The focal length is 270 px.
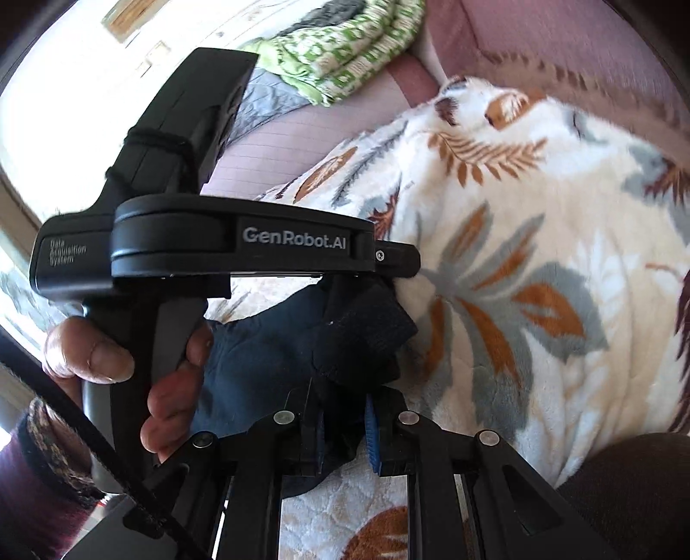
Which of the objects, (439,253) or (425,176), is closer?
(439,253)

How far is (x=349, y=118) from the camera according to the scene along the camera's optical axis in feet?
1.738

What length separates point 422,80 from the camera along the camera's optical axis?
477 millimetres

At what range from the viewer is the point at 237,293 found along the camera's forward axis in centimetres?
35.0

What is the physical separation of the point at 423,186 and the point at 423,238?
71 millimetres

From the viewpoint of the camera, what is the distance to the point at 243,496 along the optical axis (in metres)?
0.046

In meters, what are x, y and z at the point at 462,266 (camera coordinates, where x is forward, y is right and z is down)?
(0.166, 0.083, -0.020)

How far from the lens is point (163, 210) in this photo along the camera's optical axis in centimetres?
4.8

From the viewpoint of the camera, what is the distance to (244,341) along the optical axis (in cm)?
25.0

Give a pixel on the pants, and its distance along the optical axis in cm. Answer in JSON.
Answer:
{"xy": [276, 345], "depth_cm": 21.9}

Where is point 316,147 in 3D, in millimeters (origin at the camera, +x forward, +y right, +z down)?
(577, -60, -365)

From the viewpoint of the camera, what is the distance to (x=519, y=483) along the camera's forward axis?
0.151 feet

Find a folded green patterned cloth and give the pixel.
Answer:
(345, 56)

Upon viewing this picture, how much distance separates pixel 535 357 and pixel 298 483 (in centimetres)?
15.1

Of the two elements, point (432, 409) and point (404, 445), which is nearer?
point (404, 445)

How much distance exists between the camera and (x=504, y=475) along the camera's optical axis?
0.051 meters

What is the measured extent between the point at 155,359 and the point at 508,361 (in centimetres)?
16.4

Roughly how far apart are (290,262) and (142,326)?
63 mm

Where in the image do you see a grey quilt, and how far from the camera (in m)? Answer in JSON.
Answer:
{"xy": [263, 108], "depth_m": 0.503}

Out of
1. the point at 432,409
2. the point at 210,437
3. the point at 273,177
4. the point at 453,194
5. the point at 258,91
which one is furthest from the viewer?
the point at 273,177
